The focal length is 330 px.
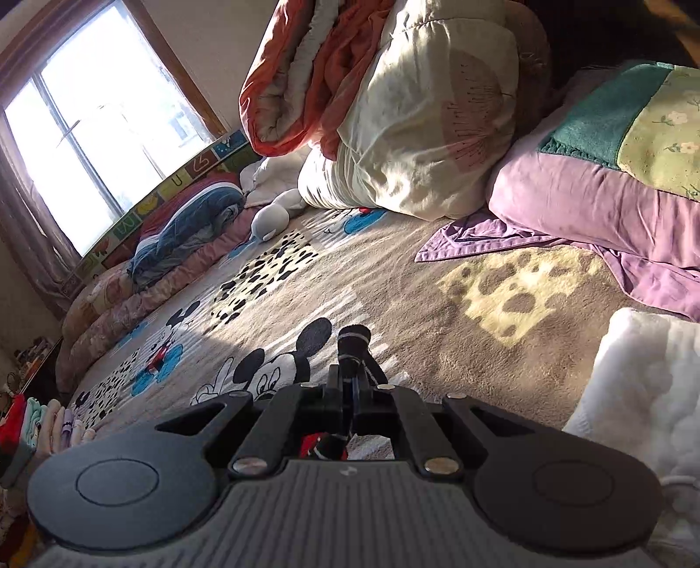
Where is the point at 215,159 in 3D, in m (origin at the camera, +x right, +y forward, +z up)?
(-0.637, 1.406, 0.661)

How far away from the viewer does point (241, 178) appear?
1318 millimetres

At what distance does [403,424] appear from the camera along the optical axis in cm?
7.3

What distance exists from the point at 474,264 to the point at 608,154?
0.195 metres

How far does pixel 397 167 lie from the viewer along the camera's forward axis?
0.426 meters

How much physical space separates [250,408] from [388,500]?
4.9 centimetres

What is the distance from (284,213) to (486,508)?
0.912 m

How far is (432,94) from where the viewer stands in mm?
368

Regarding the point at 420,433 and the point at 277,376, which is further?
the point at 277,376

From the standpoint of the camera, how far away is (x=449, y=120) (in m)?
0.373

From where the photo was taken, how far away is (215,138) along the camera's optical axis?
1.395 meters

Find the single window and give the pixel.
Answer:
[96, 131]

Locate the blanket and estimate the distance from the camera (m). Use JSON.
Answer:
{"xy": [394, 306], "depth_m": 0.360}

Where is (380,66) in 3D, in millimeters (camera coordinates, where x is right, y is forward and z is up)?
(55, 422, 361)

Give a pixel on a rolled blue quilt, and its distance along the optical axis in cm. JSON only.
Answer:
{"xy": [188, 232], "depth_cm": 112.0}

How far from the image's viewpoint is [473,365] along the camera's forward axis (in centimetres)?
24.4

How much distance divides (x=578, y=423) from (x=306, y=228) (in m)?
0.746

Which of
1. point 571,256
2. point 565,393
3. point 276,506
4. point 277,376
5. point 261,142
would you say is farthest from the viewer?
point 261,142

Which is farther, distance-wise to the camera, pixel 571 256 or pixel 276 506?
pixel 571 256

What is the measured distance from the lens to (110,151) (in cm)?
126.1
